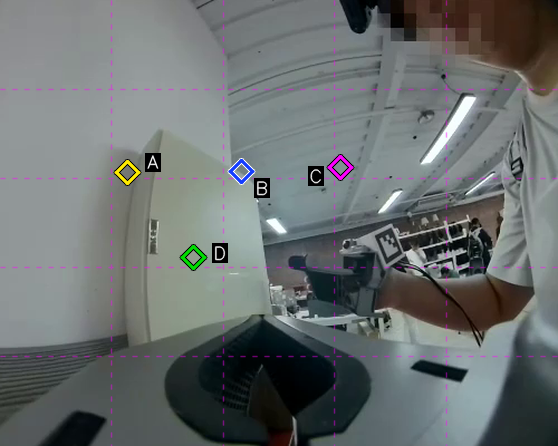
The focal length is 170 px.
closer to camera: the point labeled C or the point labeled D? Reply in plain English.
Checking the point labeled C against the point labeled D, the one with less depth is the point labeled D.
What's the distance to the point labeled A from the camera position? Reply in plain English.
Along the camera's viewing axis, the point labeled A is 0.187 metres out.
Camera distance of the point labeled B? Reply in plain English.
The z-distance from the camera to the point labeled B is 2.363 metres.
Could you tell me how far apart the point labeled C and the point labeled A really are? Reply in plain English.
The actual distance between the point labeled C and the point labeled A is close to 2.918 metres.
